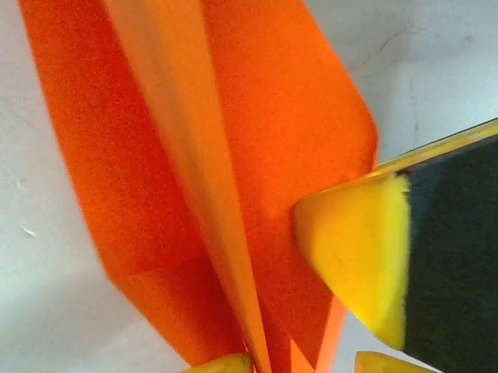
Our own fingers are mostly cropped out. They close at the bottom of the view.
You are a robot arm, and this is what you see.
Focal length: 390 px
In its own frame, the gripper should go toward the creased layers located at (x=227, y=136) by 22 mm left and 46 mm up.
The along-axis distance from the fingertips to the creased layers located at (x=227, y=136) works out to 43 mm.
